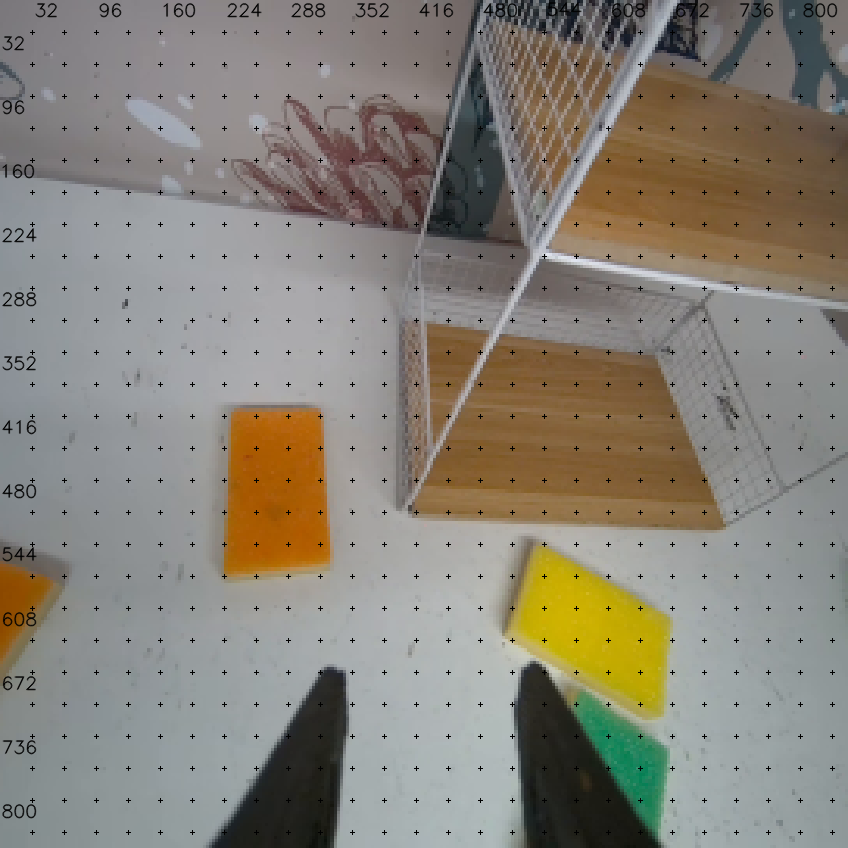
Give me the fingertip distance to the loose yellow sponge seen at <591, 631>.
289 mm.
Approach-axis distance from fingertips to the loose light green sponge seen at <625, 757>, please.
117 mm.
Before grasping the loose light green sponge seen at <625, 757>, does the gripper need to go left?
No.
